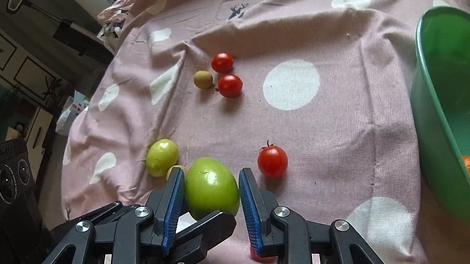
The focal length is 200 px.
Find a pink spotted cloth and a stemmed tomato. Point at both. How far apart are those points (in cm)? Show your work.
Pink spotted cloth: pixel (329, 146), depth ≈ 16.0 cm
Stemmed tomato: pixel (273, 161), depth ≈ 16.5 cm
Difference in the image plane ≈ 5.4 cm
Depth difference = 16.5 - 16.0 = 0.5 cm
Straight-line distance = √(difference in the image plane² + depth difference²) = √(5.4² + 0.5²) = 5.4 cm
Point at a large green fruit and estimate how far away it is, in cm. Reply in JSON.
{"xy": [211, 192], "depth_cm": 10.7}
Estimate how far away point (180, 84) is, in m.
0.283
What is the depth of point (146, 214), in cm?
7.5
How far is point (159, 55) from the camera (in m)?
0.339
